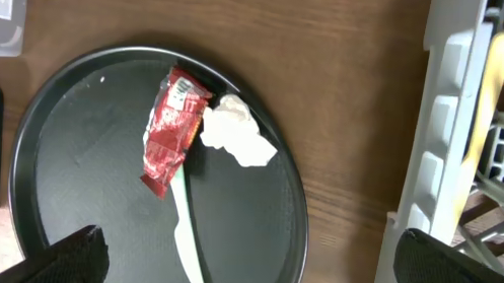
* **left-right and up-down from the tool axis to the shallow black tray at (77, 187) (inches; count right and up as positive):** [-8.4, -6.4]
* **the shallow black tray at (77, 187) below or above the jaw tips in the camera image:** above
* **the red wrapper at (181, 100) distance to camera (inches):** 12.9
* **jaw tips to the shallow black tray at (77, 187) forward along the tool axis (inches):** 10.1
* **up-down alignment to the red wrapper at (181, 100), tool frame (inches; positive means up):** -1.7
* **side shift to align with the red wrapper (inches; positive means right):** -2.8
